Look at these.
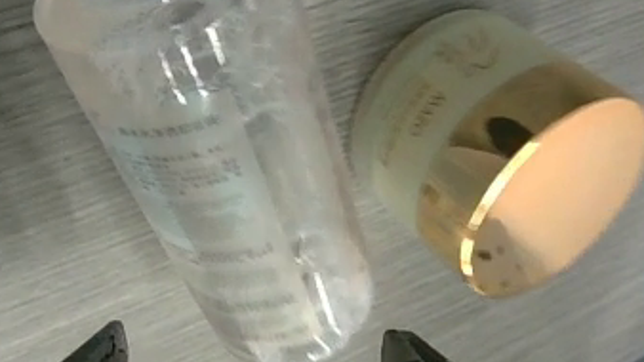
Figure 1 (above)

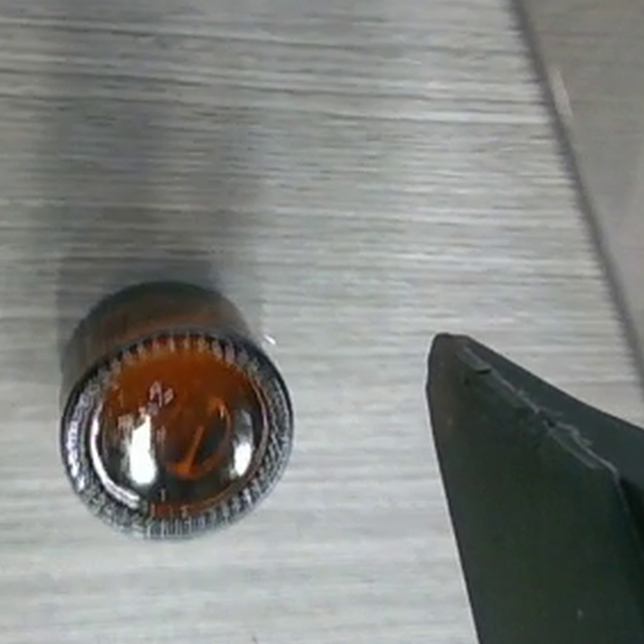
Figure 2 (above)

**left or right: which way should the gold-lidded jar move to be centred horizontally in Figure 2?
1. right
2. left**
1. right

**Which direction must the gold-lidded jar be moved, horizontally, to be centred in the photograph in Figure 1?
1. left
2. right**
1. left

